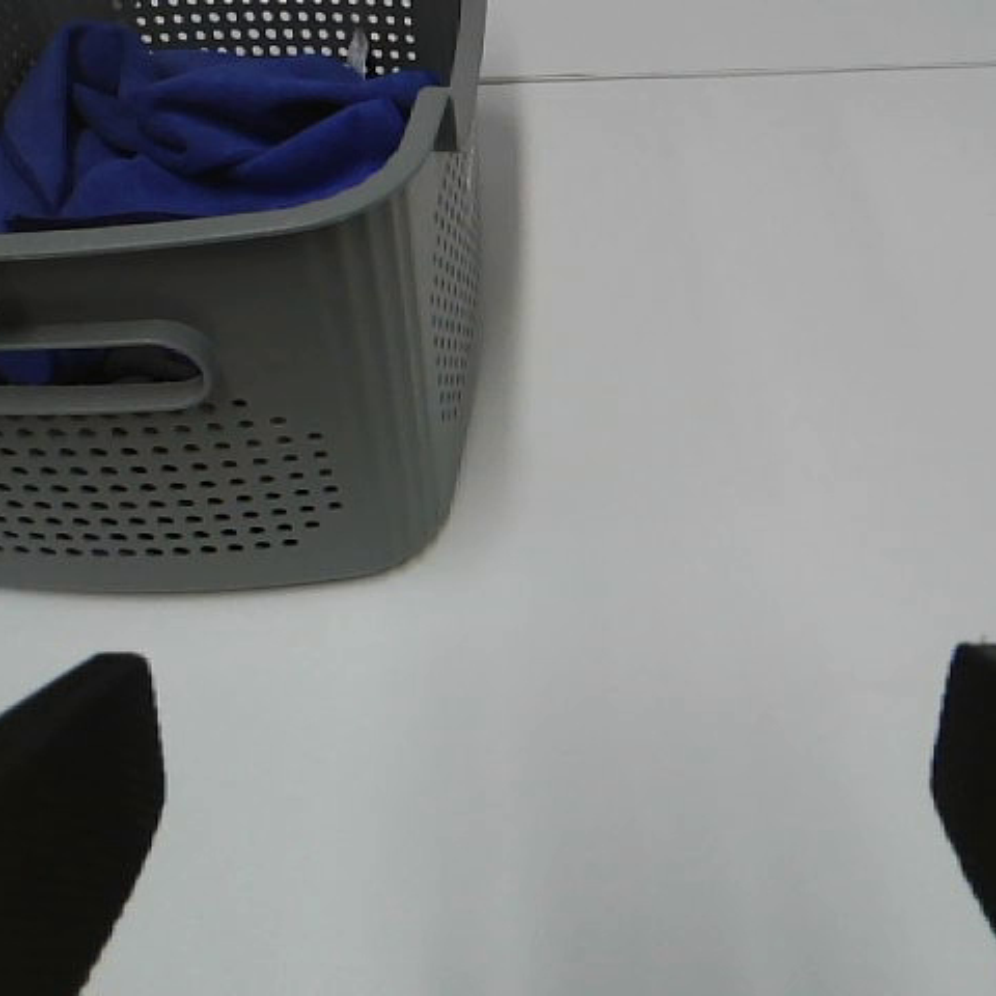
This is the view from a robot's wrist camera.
How should the jaws travel relative to themselves to get to the towel @ (181, 125)? Answer: left by 6.6 inches, up by 1.7 inches, forward by 16.3 inches
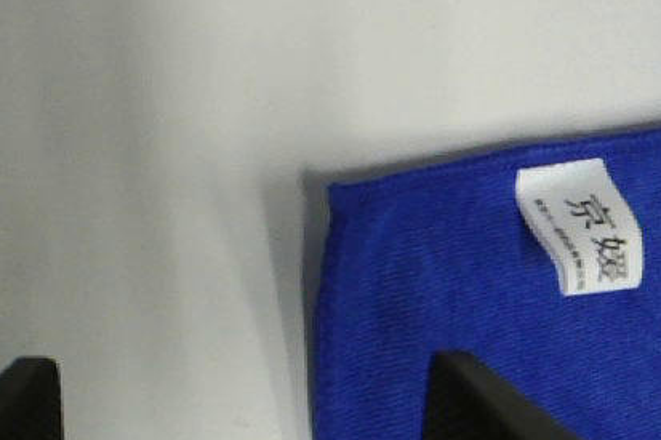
How should the jaws travel relative to themselves to get to the tag? Answer: right by 3.2 inches, up by 0.1 inches, forward by 2.8 inches
